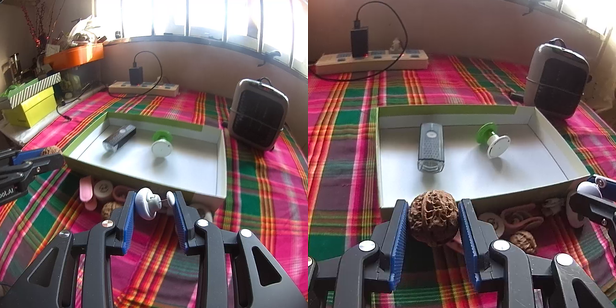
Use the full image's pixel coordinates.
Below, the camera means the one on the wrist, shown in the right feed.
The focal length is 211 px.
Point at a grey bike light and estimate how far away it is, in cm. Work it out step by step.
Location: (430, 147)
Endpoints: (419, 147), (443, 148)
Size in the image = √((443 − 419)² + (148 − 147)²) = 24 px
True size ≈ 2.7 cm
Distance = focal length × true size / size in the image = 211 × 2.7 / 24 = 23.7 cm
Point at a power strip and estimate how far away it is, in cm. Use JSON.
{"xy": [371, 60], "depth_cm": 40.4}
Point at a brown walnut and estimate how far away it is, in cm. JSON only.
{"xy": [432, 215], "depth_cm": 10.0}
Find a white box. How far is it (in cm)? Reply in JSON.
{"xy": [484, 178], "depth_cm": 22.8}
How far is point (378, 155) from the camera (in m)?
0.19
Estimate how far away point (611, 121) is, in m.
0.63
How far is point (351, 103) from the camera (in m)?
0.31
